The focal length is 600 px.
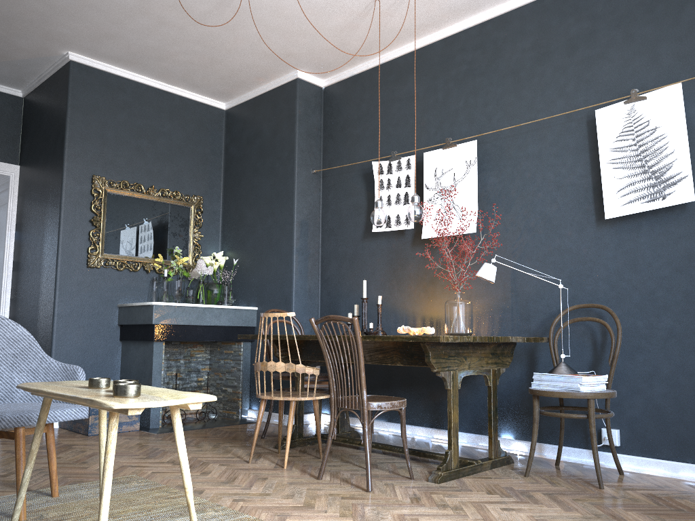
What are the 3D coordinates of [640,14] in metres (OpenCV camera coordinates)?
(1.70, -1.49, 3.50)

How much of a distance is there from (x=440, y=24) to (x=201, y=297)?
2955mm

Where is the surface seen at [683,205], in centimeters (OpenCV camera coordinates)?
(181, -35, 325)

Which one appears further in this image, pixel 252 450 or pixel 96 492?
pixel 252 450

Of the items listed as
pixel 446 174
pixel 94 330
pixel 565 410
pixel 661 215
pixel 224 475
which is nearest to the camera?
pixel 224 475

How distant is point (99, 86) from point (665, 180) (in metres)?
4.36

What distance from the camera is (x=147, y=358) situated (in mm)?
4725

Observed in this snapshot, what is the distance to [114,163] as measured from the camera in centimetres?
513

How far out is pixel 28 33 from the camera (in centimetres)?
460

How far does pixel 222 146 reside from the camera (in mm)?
5927

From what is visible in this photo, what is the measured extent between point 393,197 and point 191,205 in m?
2.06

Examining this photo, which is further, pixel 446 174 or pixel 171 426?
pixel 171 426

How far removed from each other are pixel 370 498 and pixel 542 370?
1.58m

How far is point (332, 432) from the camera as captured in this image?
303 cm

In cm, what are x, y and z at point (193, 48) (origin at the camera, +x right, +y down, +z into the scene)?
(-124, -177, 481)

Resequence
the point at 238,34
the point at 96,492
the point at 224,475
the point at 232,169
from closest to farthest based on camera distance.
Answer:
the point at 96,492 < the point at 224,475 < the point at 238,34 < the point at 232,169

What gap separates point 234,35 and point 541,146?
245 cm

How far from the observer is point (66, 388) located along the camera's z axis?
184cm

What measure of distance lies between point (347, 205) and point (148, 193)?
1.77m

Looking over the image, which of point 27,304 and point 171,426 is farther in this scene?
point 27,304

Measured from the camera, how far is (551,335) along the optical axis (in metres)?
3.50

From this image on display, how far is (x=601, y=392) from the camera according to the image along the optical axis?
3.03m

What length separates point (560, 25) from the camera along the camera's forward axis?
12.6 feet
